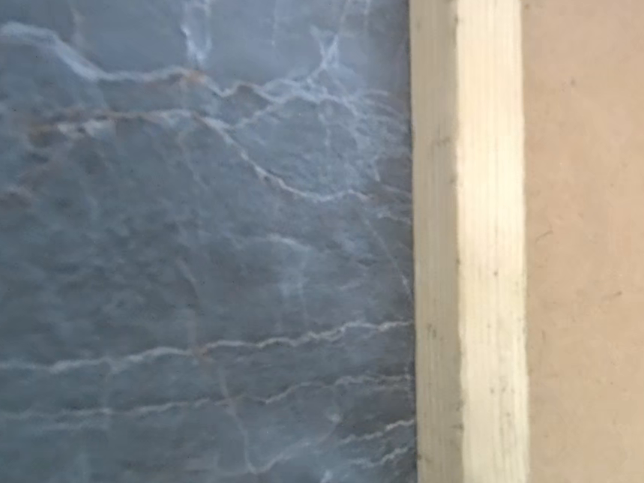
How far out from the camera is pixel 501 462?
7.9 cm

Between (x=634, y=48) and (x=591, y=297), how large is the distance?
0.056 metres

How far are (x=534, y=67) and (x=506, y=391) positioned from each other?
6.3cm

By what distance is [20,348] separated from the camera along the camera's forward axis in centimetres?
8.7

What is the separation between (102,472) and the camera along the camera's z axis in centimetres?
8.7

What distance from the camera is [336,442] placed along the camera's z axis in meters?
0.093

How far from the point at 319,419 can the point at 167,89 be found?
2.26 inches

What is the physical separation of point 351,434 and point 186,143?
5.5cm

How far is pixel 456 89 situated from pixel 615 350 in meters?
0.063

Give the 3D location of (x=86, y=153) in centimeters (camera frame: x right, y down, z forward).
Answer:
(-3.3, -1.2, 9.2)

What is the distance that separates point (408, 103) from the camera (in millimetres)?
102

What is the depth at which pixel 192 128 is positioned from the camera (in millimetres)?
95

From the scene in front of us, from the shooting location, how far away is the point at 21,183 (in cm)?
9.0

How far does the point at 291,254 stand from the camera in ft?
0.313

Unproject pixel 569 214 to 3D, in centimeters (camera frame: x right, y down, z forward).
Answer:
(5.2, -0.6, 9.8)

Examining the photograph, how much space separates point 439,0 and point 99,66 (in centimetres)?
5.6

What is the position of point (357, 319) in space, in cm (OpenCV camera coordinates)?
(0.7, 1.4, 9.6)

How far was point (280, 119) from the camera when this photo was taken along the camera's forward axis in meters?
0.098
